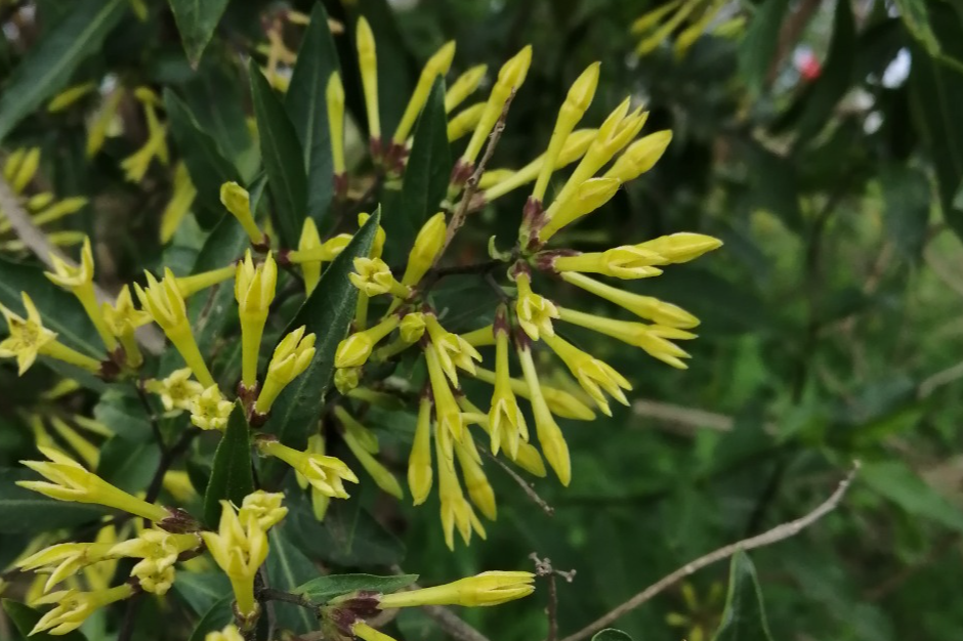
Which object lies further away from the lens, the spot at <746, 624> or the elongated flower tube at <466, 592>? elongated flower tube at <466, 592>
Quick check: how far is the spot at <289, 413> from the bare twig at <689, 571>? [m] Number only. 0.072
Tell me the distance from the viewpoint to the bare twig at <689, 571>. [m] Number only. 0.199
